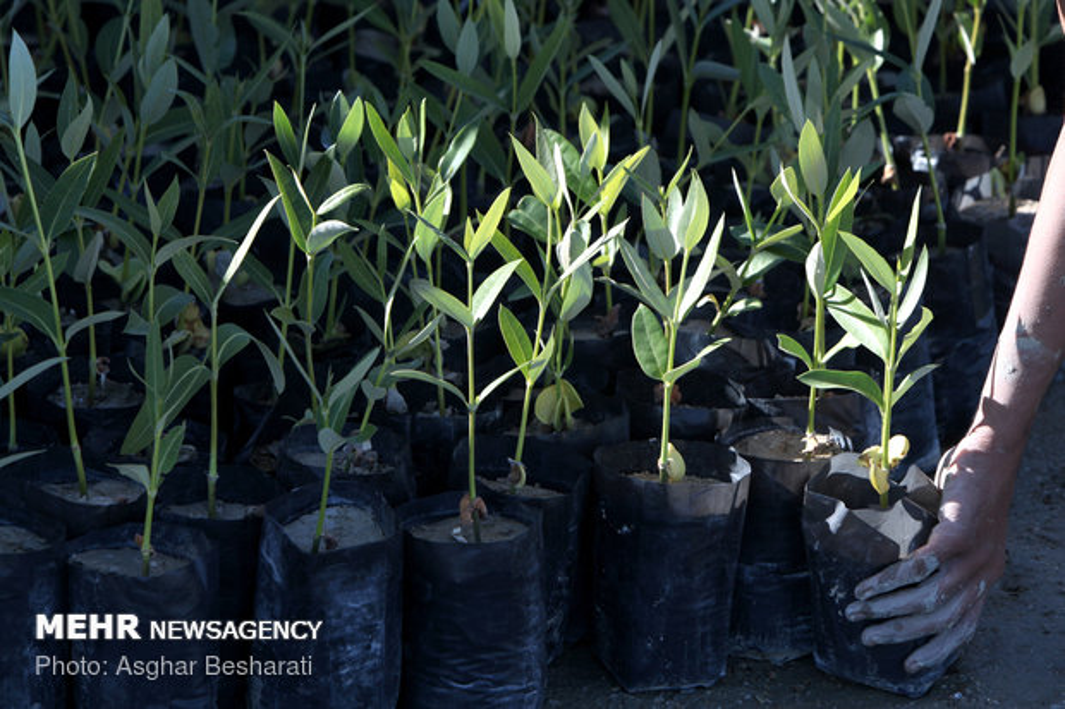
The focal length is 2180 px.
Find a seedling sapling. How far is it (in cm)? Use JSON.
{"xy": [469, 323], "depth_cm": 159.6}
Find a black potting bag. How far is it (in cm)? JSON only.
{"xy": [665, 563], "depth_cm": 167.5}
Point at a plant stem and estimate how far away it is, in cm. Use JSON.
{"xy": [54, 318], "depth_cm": 160.4}
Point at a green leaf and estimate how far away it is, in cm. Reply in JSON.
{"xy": [244, 249], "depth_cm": 154.7}
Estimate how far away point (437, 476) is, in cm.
182.4
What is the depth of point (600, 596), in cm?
172.1
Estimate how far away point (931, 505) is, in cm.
168.7
